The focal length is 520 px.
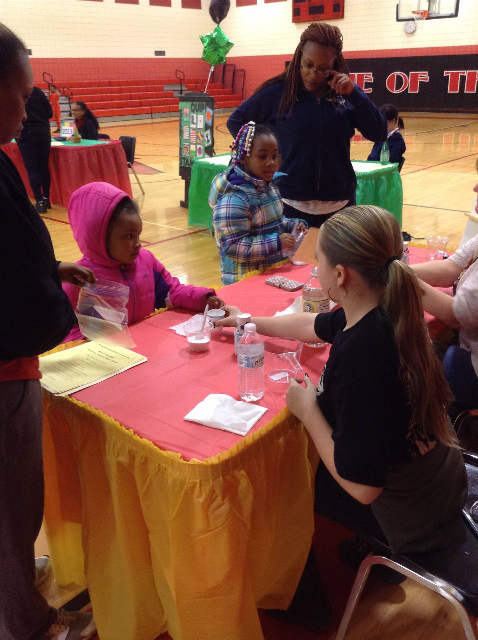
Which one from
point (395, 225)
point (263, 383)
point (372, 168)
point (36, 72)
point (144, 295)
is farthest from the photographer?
point (36, 72)

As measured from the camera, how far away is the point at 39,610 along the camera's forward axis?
1403 millimetres

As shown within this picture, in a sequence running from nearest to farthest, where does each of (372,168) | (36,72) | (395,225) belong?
(395,225)
(372,168)
(36,72)

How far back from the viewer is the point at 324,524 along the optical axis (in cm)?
201

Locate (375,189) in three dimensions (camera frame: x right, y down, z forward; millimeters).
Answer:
(1281, -1224, 4898)

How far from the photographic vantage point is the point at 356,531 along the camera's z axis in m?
1.42

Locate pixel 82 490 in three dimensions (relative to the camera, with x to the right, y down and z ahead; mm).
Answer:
(-436, 477, 1457)

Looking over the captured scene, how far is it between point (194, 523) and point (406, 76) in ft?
54.5

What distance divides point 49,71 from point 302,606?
642 inches

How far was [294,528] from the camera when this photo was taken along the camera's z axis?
1.42 meters

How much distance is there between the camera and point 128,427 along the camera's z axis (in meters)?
1.32

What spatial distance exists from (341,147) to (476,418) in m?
1.61

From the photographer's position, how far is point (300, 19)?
16562mm

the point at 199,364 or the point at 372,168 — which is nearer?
the point at 199,364

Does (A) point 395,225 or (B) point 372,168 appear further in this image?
(B) point 372,168

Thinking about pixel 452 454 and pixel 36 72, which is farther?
pixel 36 72

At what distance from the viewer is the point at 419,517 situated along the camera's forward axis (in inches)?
48.5

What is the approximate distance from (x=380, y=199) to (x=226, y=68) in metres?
16.2

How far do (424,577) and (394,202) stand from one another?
4.45m

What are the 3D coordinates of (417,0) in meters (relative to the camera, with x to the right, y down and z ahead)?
(4.92, -8.84, 14.42)

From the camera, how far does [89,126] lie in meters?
7.71

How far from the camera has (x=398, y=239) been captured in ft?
3.94

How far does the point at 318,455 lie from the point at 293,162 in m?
1.85
